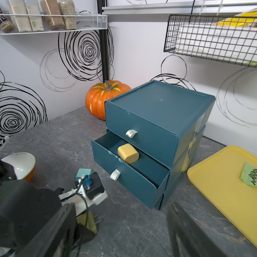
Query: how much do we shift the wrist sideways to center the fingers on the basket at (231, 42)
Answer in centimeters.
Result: Should be 24.9 centimeters right.
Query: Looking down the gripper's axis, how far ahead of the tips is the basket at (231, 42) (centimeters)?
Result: 31.2 centimeters forward.
